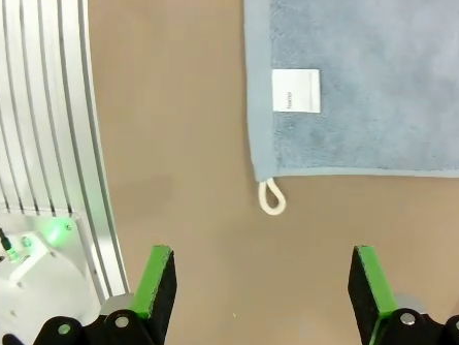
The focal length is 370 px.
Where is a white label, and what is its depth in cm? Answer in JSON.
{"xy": [296, 91], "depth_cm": 26.4}
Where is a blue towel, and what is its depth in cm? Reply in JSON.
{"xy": [415, 32], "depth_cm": 24.2}
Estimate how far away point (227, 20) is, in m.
0.249
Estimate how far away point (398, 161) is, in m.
0.279
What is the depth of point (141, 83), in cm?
26.8
